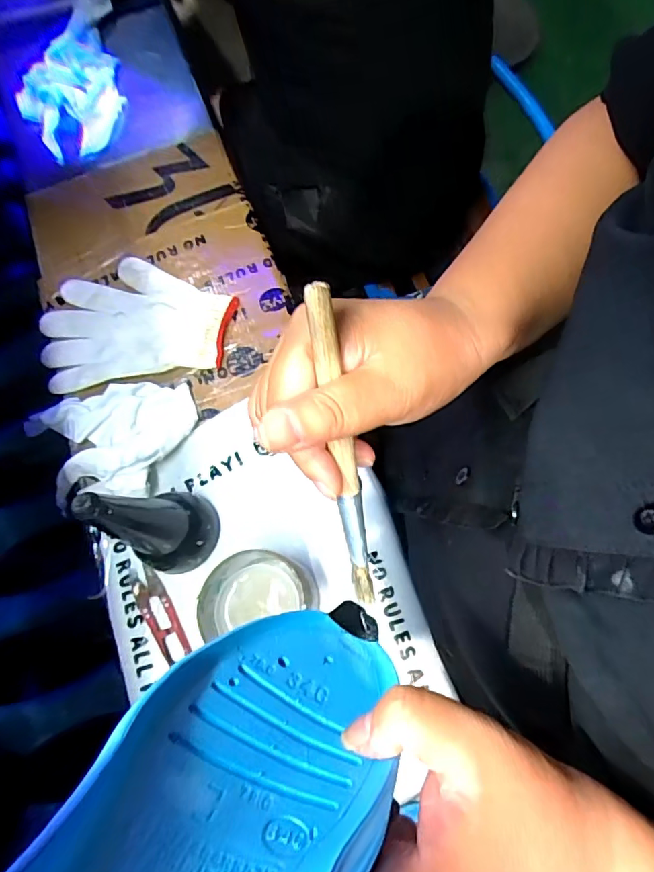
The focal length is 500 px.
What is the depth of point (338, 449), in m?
0.213
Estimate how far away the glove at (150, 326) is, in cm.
50.8
